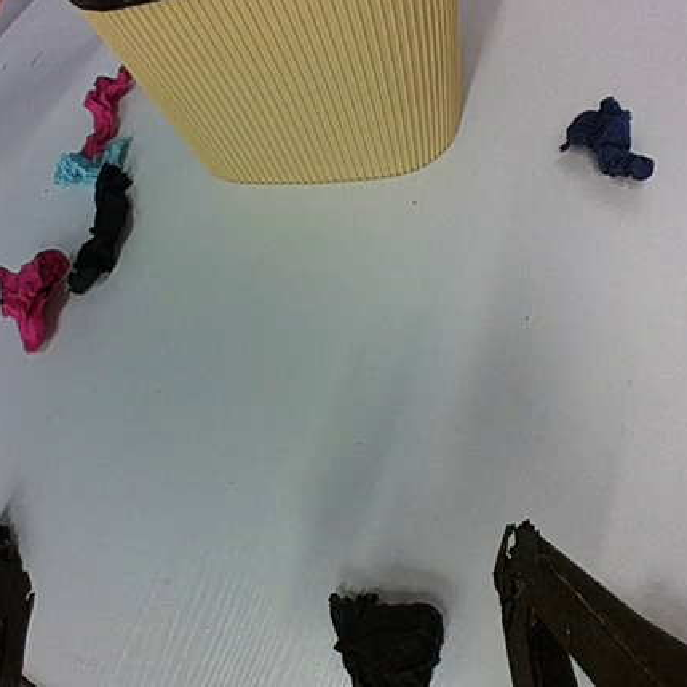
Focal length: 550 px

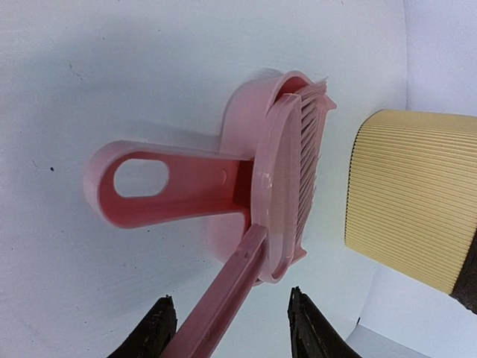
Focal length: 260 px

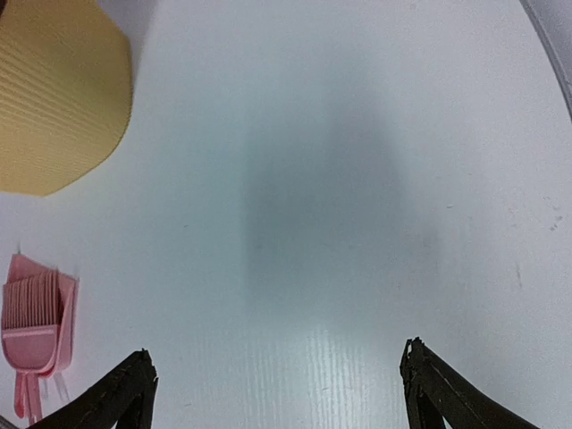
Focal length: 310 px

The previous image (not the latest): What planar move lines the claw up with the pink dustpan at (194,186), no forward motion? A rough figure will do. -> The horizontal and vertical correction to target the pink dustpan at (194,186) is 15 millimetres left and 38 millimetres up.
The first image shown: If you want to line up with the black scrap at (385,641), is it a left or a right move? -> To reach the black scrap at (385,641), the hand has to go right.
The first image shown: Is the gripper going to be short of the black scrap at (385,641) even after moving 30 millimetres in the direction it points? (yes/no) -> yes
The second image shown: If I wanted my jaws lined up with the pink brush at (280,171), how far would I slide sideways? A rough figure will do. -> The left/right gap between the gripper fingers and the pink brush at (280,171) measures 24 millimetres right.
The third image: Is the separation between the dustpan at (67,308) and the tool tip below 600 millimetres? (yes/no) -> yes
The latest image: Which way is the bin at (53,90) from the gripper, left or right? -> To bring the tool in line with the bin at (53,90), nudge it left.
